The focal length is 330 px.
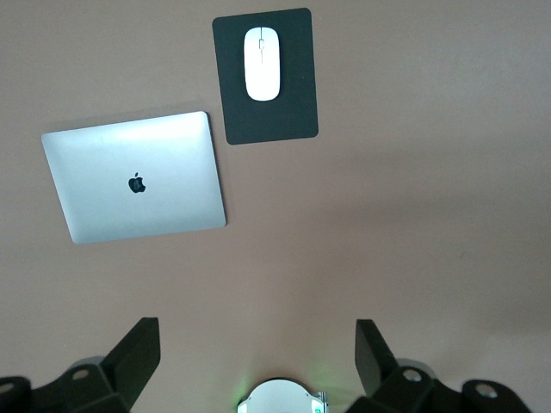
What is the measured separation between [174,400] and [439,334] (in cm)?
59.8

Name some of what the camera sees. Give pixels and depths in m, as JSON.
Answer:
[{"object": "laptop", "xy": [135, 176], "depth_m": 0.608}, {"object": "mouse", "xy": [261, 64], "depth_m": 0.548}]

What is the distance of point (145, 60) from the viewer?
565 mm

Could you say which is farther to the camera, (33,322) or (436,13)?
(33,322)

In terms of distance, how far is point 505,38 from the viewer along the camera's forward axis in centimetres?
55.1

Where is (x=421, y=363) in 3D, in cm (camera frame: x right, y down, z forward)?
(30.8, 33.0, 71.3)

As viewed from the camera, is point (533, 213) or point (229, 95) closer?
point (229, 95)

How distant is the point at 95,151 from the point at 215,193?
0.227m

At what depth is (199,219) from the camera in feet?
2.063

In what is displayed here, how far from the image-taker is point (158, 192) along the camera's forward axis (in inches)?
24.23

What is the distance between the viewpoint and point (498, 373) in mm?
718

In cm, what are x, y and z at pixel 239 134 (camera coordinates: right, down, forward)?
(-6.9, -13.5, 59.5)

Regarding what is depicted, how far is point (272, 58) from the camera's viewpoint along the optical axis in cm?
54.6

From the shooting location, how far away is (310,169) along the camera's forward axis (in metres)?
0.609

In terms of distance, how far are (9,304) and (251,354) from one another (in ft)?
1.682

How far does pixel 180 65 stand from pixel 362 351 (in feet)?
1.847

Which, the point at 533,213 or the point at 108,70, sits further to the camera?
the point at 533,213

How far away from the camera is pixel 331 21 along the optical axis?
54.7 cm
